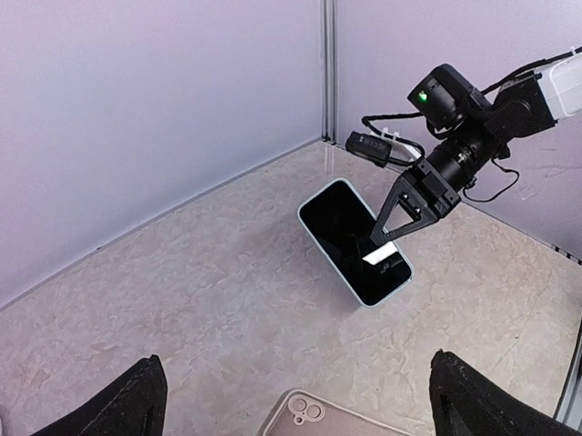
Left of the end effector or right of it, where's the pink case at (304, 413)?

Pretty sure it's right.

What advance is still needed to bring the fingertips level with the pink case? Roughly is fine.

That'd be 12 centimetres.

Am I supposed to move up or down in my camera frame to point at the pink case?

Camera frame says down.

